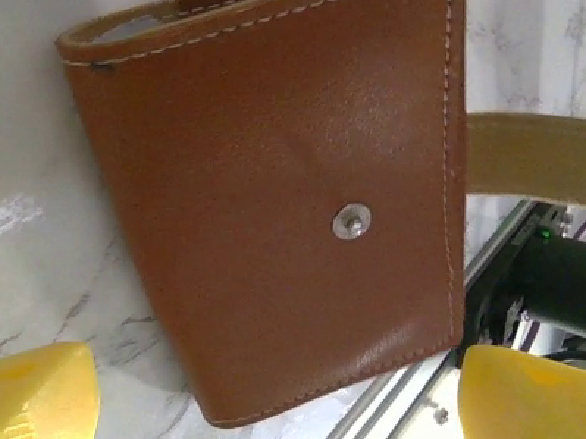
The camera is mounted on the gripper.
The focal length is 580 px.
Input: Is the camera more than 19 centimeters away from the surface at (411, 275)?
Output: nope
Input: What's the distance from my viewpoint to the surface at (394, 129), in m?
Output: 0.114
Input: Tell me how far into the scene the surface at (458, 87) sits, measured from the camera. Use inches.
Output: 4.5
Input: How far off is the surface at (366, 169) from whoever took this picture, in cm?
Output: 11.8
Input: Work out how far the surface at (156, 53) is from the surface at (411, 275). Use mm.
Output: 81
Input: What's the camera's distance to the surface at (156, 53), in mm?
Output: 90
